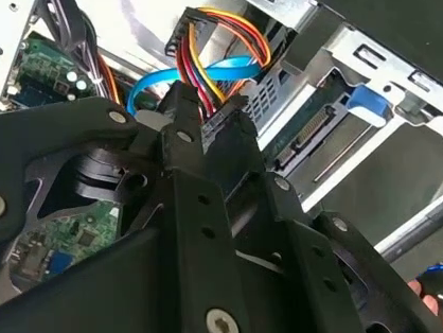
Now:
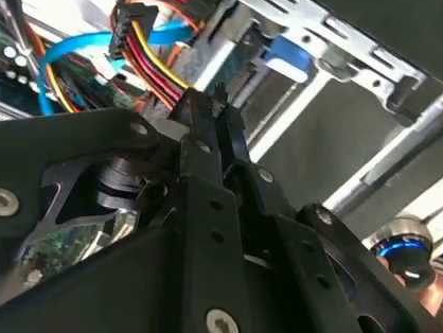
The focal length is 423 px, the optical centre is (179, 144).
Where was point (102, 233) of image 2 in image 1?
hidden
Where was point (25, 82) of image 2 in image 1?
hidden
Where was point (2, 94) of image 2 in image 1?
hidden
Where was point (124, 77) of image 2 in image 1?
hidden
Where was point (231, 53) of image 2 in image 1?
[311, 97]
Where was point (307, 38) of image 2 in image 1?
[388, 88]
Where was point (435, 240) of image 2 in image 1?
out of view
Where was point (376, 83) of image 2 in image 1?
out of view
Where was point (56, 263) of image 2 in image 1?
hidden
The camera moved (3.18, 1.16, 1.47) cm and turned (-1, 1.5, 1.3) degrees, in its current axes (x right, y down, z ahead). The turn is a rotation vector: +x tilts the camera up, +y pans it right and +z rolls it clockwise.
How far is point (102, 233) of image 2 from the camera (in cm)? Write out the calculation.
Match in image 1: hidden, so can't triangulate
Depth by eye: about 33.5 cm
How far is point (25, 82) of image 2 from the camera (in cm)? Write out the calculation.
Match in image 1: hidden, so can't triangulate
Depth by eye: about 31.9 cm
